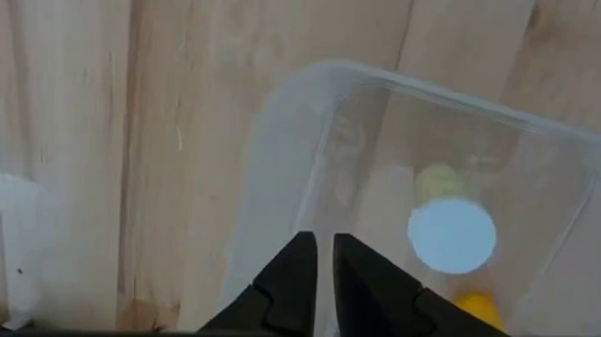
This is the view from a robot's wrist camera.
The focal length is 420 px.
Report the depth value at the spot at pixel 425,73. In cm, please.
19.2cm
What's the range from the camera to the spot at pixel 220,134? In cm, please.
22.4cm
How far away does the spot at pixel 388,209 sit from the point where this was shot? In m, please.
0.213m
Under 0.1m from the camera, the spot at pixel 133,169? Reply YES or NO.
NO
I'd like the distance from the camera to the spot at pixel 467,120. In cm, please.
19.3cm
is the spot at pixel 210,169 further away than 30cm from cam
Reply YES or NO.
NO
